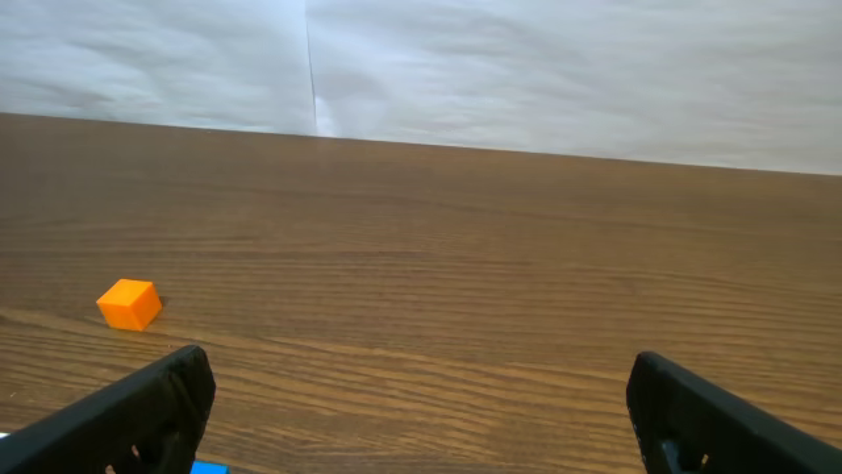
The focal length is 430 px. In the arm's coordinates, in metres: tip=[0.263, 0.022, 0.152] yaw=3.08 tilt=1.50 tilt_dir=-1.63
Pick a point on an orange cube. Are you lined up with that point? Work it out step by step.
Orange cube: at (129, 302)
Spot straight below the gripper: below the image
Error right in the image: about -0.211 m
Error up in the image: about 0.166 m
Image right, in the arm's axes = (cos(yaw), sin(yaw)) = (cos(3.08), sin(3.08)) = (-0.998, 0.062)
Image up, in the arm's axes = (-sin(yaw), cos(yaw)) = (-0.062, -0.998)
Move = error right * image right + error up * image up = -0.211 * (-0.998, 0.062) + 0.166 * (-0.062, -0.998) = (0.200, -0.179) m
Goal = tip + move = (0.263, 0.022) + (0.200, -0.179) = (0.463, -0.157) m
Distance to move = sqrt(0.200^2 + (-0.179)^2) = 0.268 m
Lined up (within 0.02 m)? 0.268 >= 0.02, so no
